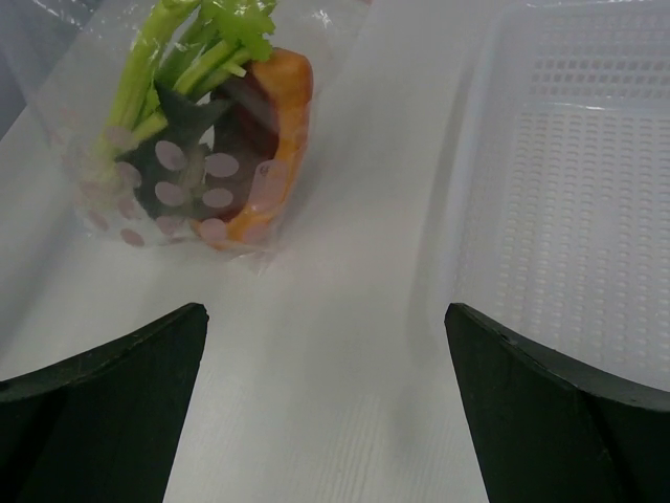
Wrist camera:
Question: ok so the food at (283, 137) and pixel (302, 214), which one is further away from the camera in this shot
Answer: Pixel (302, 214)

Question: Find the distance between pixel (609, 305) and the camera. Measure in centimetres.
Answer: 35 centimetres

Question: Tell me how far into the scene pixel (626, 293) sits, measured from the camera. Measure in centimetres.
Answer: 35 centimetres

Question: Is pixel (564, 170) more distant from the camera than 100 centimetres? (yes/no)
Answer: No

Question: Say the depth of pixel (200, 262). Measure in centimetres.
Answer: 47 centimetres

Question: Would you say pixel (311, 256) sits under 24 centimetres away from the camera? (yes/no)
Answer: No

